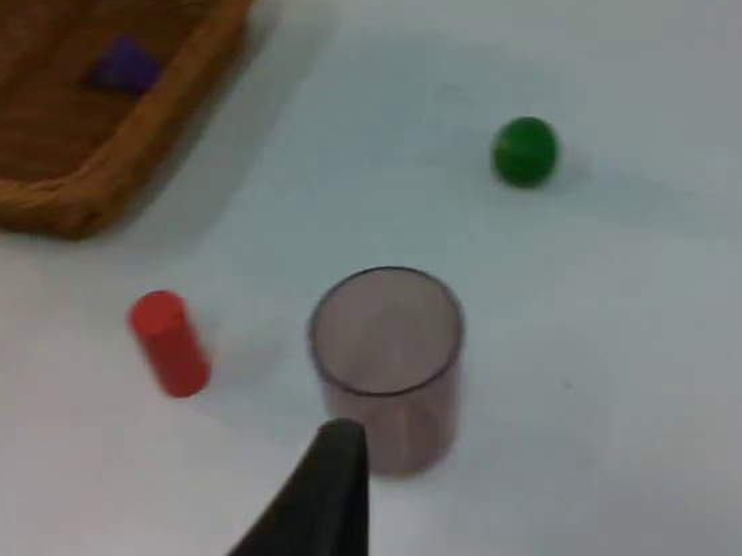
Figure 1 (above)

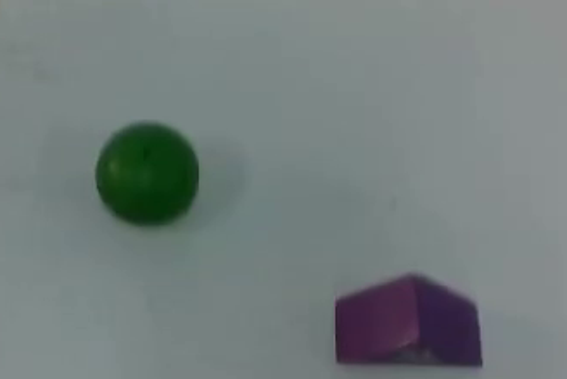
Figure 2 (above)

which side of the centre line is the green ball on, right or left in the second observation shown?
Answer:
Left.
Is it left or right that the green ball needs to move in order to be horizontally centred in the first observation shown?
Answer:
Left.
